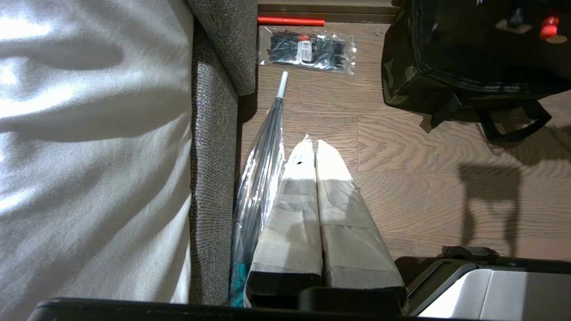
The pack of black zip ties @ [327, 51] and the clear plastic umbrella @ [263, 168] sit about 13 inches from each other.
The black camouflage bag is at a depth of 20 inches.
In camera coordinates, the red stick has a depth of 28 inches.
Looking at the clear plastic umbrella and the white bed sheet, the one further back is the clear plastic umbrella.
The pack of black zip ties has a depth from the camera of 27 inches.
